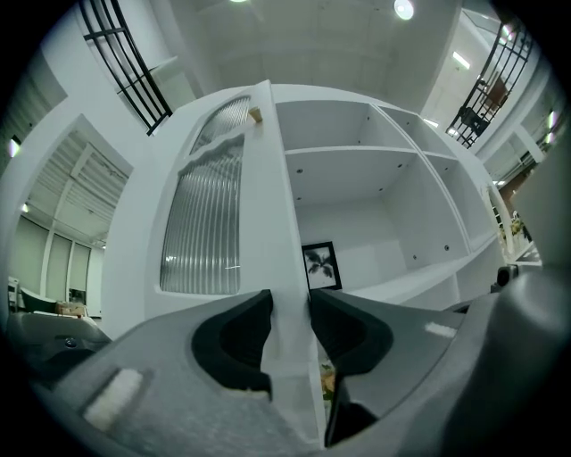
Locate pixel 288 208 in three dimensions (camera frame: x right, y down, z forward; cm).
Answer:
(0.1, -1.7, 12.4)

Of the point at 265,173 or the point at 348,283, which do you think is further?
the point at 348,283

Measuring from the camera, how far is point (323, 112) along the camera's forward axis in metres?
0.431

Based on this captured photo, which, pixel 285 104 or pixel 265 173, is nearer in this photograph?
pixel 265 173

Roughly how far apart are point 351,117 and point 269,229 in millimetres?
637

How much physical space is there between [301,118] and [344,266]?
57.5 cm

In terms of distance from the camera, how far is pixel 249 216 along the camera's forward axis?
4.95 inches

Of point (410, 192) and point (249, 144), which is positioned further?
point (410, 192)

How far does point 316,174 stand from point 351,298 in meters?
0.324

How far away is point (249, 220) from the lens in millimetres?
125

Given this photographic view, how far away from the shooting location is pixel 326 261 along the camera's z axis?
0.404 metres

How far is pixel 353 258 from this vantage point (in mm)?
405

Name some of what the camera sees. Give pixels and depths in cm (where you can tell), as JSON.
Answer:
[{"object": "white shelved cabinet", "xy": [357, 178], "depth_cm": 37.0}, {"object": "ribbed glass panel", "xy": [202, 228]}]

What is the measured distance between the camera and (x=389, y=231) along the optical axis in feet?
1.398

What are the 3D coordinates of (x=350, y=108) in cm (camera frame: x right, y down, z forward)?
(25.3, -47.7, 40.9)

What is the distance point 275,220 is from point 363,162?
0.325 meters

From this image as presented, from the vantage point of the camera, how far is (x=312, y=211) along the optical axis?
474mm

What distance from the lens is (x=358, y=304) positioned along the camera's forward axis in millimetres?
63
